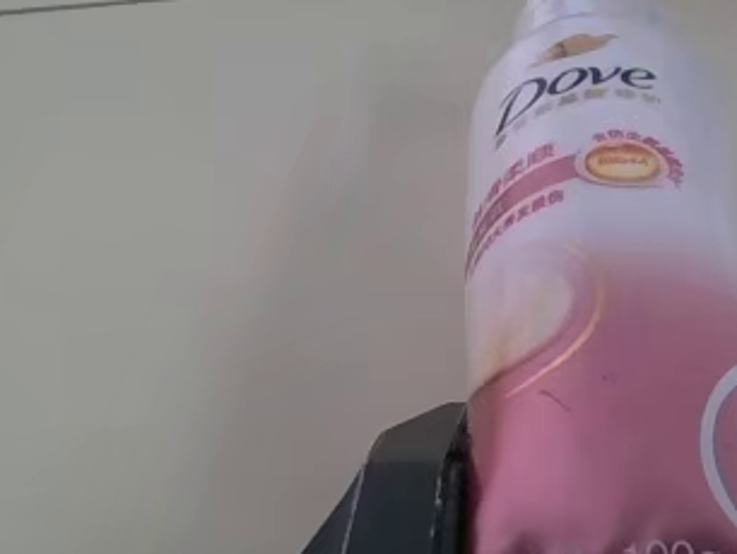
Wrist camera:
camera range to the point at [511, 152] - 11.4 centimetres
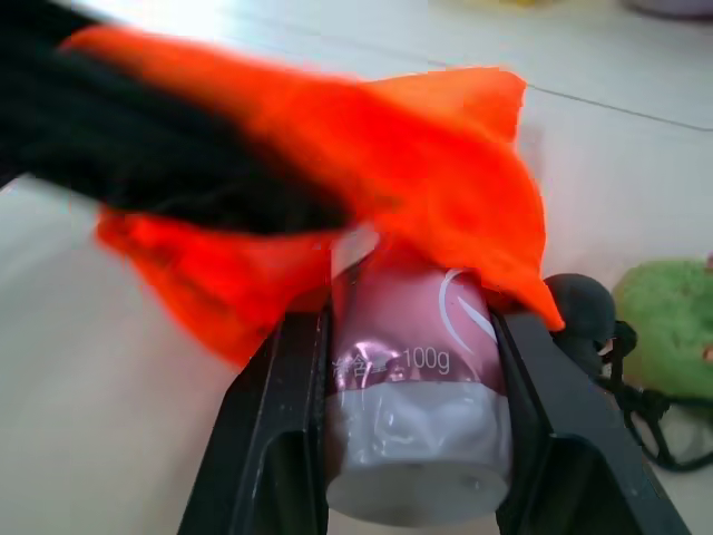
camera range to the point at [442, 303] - 7.0 centimetres
